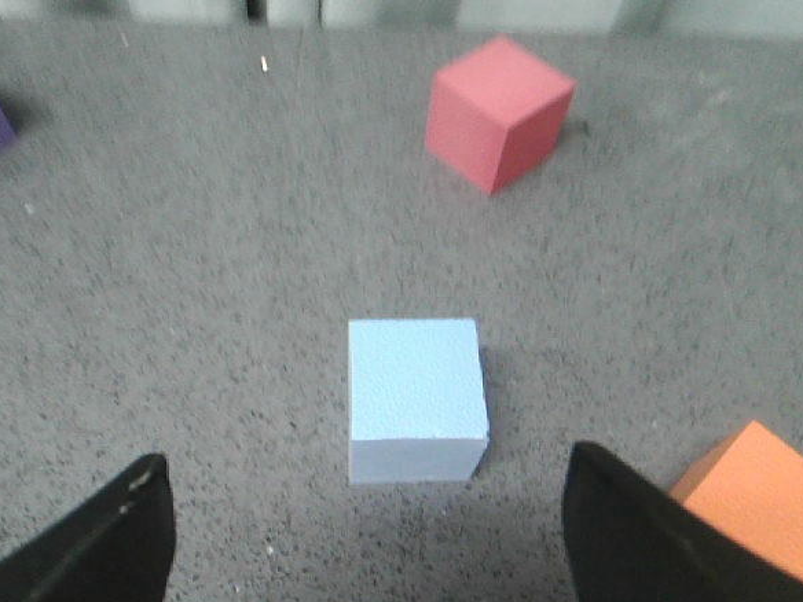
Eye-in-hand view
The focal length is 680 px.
**How much further along its pointing direction must the tool tip go to reach the level of the red cube at (498, 106) (cm)?**
31.4 centimeters

**Give me the range from the camera to the pale blue block. (Unit: cm)**
28.9 centimeters

**Do you know how far the fingertips are from the orange cube at (748, 488) (cm)?**
21.9 centimeters

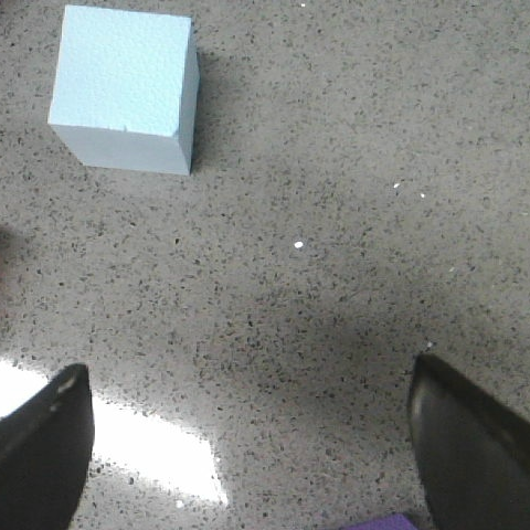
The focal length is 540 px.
**How much further along its pointing direction must the tool tip go to reach the level of the pale blue block (cm)?**
16.2 centimeters

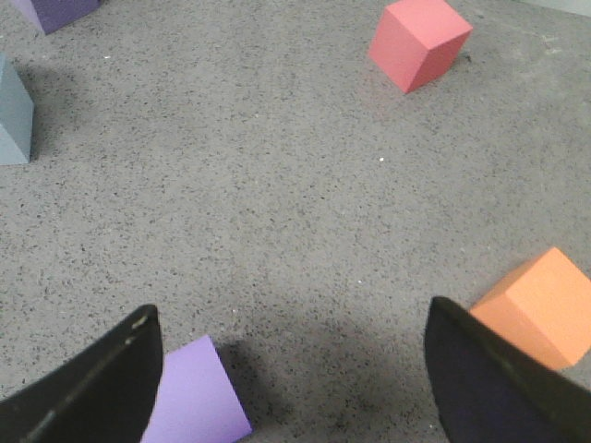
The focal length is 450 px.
**How much further along its pointing direction must the tool tip go to reach the level of the orange cube at (538, 308) (cm)?**
16.6 centimeters

